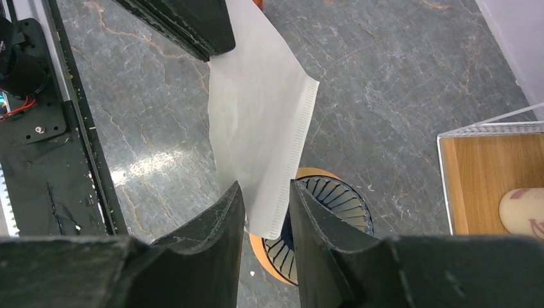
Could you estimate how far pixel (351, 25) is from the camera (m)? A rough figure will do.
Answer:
about 0.48 m
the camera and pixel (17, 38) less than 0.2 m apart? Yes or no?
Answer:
no
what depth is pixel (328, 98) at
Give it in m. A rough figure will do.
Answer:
about 0.46 m
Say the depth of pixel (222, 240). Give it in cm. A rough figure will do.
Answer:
about 8 cm
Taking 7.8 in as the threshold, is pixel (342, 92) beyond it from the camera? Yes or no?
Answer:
yes
